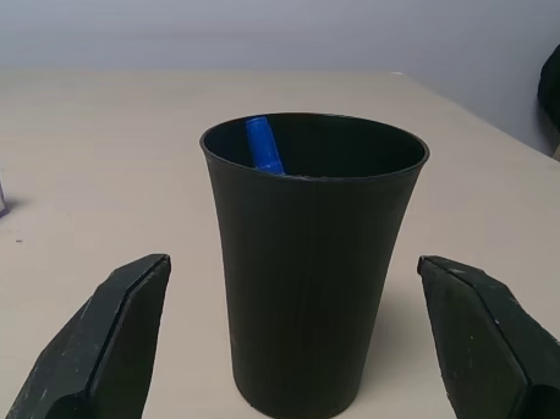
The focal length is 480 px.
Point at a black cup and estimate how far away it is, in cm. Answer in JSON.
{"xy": [308, 233], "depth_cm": 15.6}
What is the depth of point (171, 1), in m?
1.224
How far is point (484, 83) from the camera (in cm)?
140.4
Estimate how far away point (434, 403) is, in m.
0.212
